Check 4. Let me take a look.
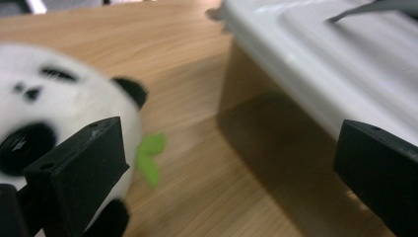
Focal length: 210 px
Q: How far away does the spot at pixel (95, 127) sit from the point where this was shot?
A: 76 mm
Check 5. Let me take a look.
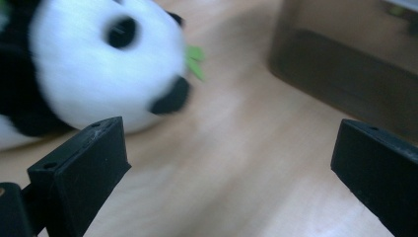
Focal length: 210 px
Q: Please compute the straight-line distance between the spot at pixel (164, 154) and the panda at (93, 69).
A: 96 mm
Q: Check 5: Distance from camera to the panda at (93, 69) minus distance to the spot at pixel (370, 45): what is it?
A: -42 mm
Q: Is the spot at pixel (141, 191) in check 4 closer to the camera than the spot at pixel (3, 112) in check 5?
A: no
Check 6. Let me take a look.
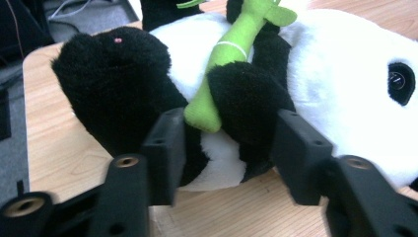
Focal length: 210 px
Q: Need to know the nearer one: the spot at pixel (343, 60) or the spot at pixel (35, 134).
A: the spot at pixel (343, 60)
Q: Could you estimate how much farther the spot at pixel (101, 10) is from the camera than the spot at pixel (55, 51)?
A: 1187 mm
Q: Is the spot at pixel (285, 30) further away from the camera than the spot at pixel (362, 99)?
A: yes
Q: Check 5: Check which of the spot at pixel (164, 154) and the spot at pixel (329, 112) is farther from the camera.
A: the spot at pixel (329, 112)
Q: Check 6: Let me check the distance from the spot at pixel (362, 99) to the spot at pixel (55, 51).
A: 334 mm
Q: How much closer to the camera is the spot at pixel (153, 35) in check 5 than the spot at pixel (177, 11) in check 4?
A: 224 mm
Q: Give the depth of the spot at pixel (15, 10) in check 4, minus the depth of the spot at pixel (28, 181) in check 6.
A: 412 mm
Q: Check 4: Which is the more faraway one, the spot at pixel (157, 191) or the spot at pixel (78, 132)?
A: the spot at pixel (157, 191)
